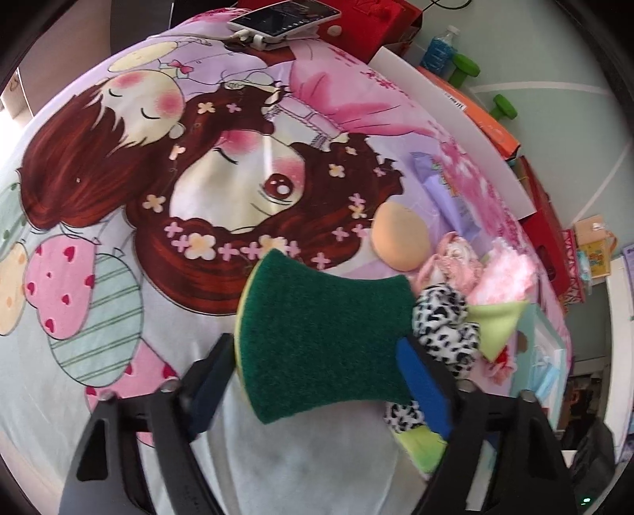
In three-dimensional space, how far apart are the spot at column 421, row 366 and the spot at column 225, row 358? 3.1 inches
How far away does the spot at column 302, row 313 sit from the point where this was shot? 4.0 inches
Could you check which is nearer to the camera, the spot at column 421, row 366 or the spot at column 242, row 132? The spot at column 421, row 366
What's the depth to the spot at column 431, row 374? 3.0 inches
